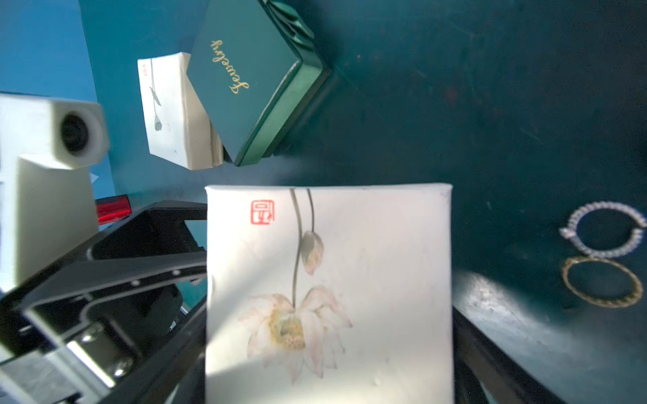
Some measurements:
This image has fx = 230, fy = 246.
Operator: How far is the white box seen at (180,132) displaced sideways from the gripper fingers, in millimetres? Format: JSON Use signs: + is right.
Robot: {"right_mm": -125}
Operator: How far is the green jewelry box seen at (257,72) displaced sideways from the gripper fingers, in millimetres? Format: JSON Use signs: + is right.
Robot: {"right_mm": -43}
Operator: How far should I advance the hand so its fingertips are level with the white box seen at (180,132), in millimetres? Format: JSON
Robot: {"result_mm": 130}
